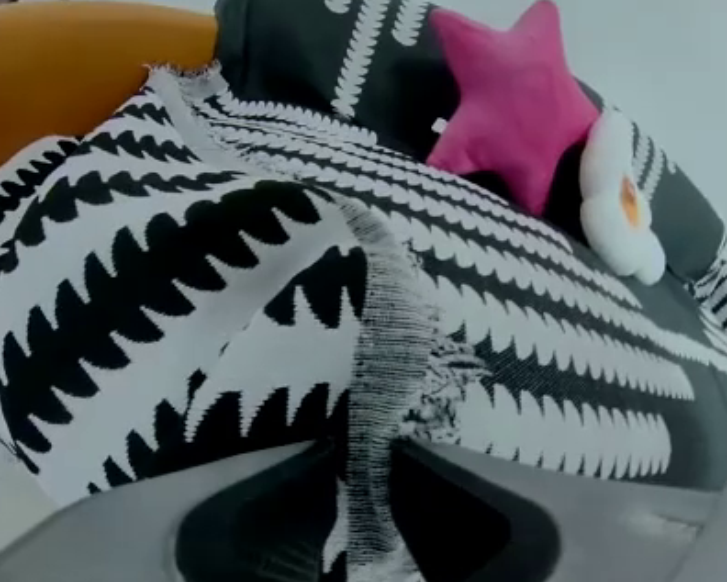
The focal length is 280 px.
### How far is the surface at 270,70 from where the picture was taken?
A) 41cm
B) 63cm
A

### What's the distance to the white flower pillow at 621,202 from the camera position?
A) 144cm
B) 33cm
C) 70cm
B

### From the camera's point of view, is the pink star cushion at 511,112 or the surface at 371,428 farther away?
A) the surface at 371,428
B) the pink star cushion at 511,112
B

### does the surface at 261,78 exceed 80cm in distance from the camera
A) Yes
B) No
B

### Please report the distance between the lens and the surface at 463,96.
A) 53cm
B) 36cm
B

